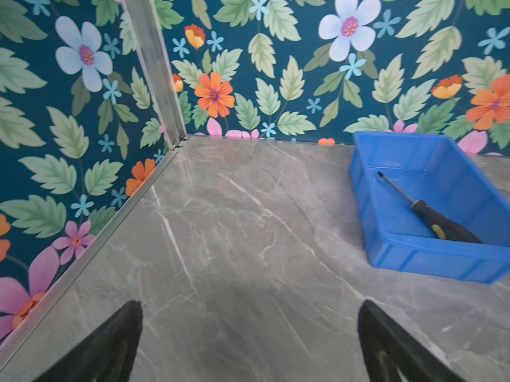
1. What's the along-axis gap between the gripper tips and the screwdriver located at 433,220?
16.2 centimetres
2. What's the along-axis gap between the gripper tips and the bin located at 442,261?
10.1 centimetres
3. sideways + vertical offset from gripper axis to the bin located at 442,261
right by 19.1 centimetres, down by 7.4 centimetres
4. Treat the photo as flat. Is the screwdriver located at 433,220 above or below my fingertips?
above
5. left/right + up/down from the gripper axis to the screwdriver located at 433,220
right by 22.5 centimetres, down by 7.1 centimetres
